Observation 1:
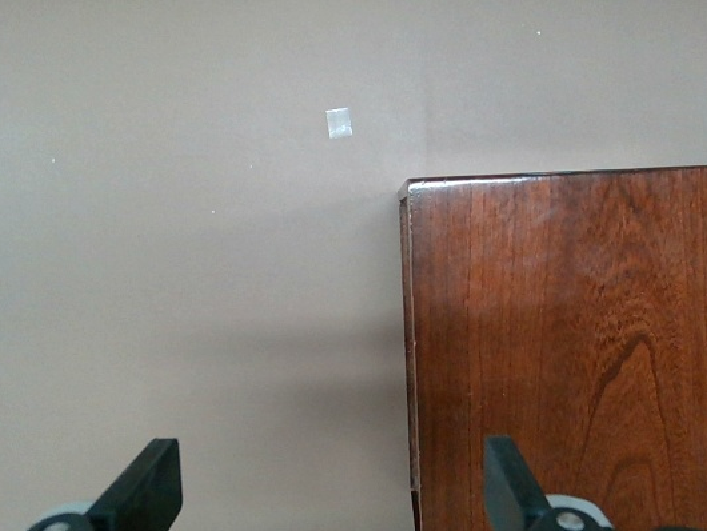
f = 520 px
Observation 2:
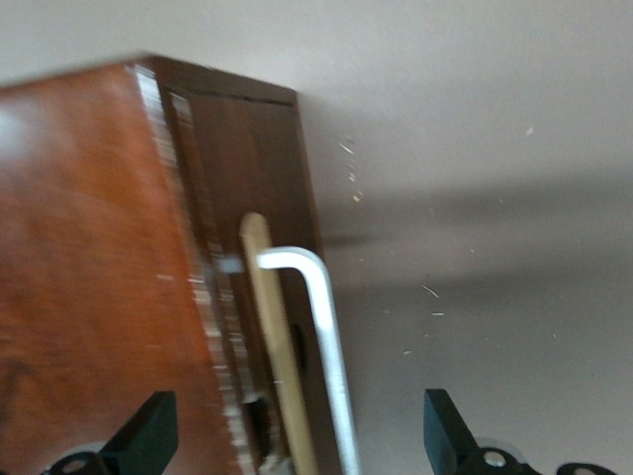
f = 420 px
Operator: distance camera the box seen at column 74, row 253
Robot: 175 mm
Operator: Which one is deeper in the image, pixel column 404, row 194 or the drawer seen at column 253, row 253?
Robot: pixel column 404, row 194
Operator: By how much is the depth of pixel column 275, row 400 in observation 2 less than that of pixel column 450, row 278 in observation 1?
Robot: 145 mm
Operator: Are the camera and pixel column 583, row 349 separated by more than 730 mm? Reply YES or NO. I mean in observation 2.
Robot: NO
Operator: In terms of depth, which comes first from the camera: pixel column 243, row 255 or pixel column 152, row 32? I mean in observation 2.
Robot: pixel column 243, row 255
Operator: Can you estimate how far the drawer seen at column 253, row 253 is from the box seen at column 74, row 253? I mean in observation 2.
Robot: 76 mm
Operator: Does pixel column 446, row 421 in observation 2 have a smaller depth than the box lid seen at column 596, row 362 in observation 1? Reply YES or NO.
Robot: YES
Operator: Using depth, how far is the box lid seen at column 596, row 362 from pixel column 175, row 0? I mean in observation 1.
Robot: 537 mm
